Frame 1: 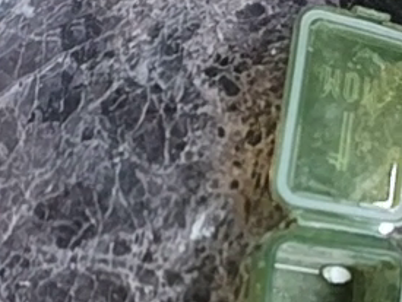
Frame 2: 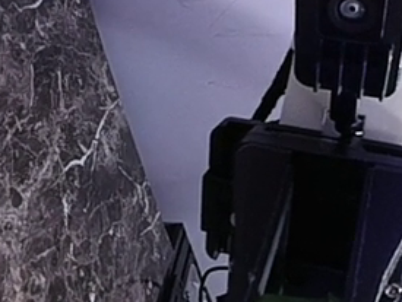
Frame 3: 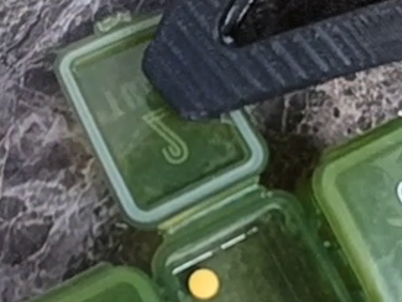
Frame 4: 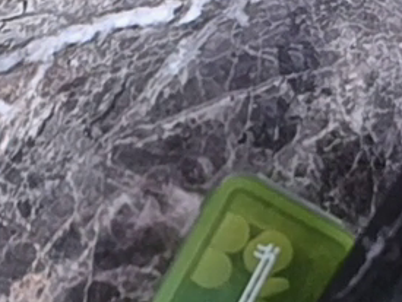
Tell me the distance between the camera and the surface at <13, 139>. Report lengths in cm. 10.7
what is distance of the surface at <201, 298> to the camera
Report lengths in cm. 7.7
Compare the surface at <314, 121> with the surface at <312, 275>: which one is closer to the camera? surface at <312, 275>
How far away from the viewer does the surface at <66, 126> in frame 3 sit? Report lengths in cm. 10.7
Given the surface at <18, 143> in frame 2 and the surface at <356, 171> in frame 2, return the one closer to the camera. surface at <356, 171> in frame 2
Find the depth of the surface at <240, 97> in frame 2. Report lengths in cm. 69.8
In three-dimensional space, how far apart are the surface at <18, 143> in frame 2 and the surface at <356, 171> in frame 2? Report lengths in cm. 30.0
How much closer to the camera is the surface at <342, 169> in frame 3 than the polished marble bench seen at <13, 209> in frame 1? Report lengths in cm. 2.5
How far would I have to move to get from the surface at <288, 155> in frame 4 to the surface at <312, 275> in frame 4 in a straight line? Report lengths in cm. 3.7
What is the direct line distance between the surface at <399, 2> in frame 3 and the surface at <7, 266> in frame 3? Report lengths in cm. 8.9
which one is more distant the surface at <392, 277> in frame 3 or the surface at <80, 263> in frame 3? surface at <80, 263> in frame 3
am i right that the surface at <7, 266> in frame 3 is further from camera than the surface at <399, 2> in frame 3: Yes.
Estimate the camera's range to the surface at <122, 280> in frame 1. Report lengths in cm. 10.3
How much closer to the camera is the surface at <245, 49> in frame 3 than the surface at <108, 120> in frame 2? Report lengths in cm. 50.7
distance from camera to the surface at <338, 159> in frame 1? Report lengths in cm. 9.0
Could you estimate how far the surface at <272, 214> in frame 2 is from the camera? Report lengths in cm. 15.2
